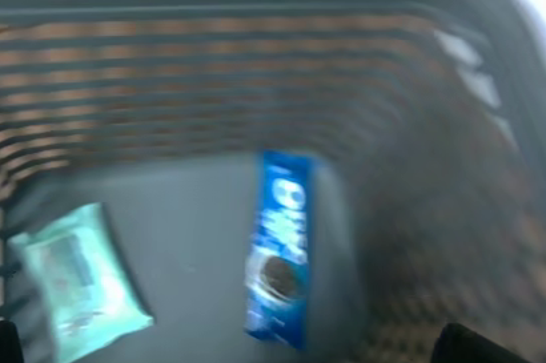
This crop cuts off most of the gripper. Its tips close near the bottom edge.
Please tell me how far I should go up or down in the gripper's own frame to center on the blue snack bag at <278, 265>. down: 18.5 cm
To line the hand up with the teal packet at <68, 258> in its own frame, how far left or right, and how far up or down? left: 14.3 cm, down: 15.6 cm
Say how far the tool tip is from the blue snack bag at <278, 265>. 35.0 cm
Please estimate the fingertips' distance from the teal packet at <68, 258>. 33.5 cm
